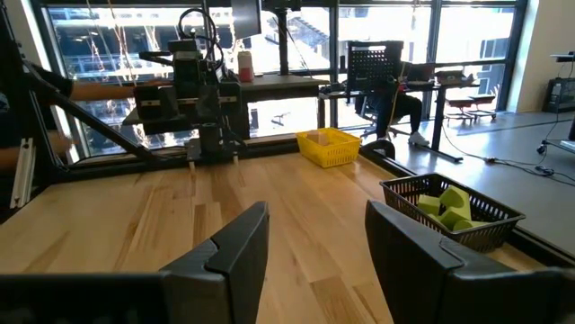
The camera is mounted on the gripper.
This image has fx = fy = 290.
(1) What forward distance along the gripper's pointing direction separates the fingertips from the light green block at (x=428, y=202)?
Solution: 291mm ahead.
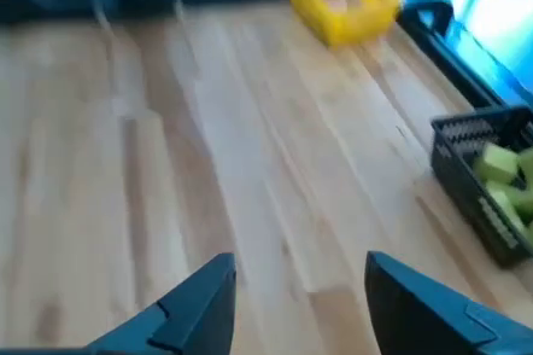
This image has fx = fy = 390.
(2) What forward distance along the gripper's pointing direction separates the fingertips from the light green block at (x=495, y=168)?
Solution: 257mm ahead.
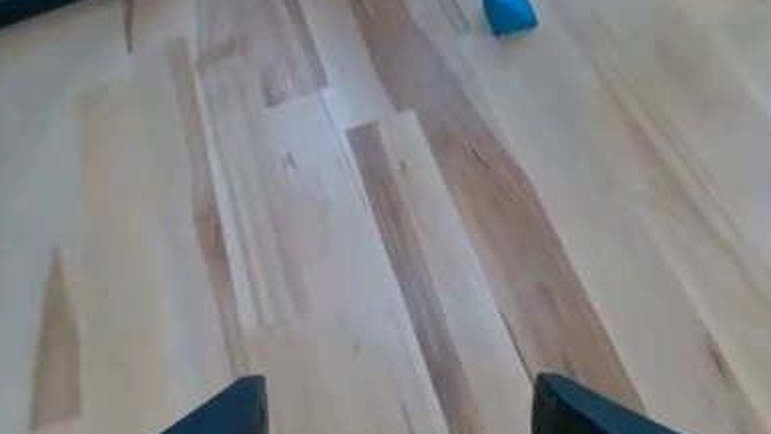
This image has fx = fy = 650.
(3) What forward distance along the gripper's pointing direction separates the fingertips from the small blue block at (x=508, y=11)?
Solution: 346mm ahead.
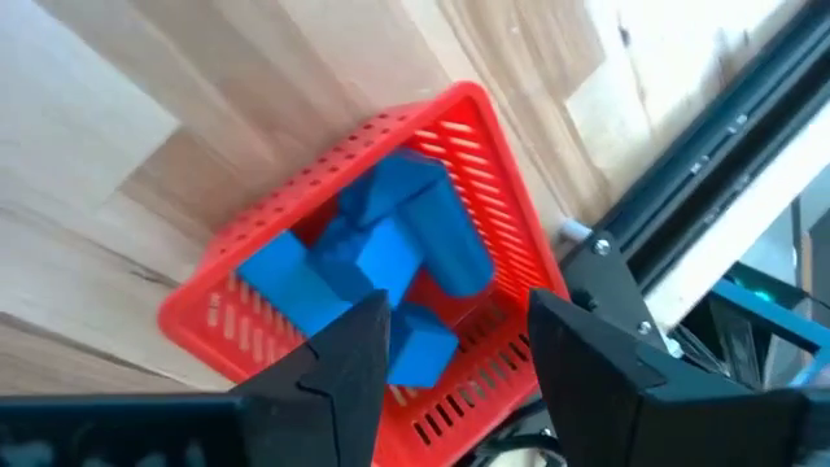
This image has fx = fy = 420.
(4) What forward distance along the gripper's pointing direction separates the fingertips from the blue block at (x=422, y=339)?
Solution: 70mm ahead.
